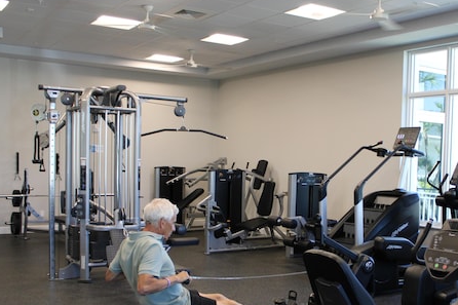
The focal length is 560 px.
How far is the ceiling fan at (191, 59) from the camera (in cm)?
925.8
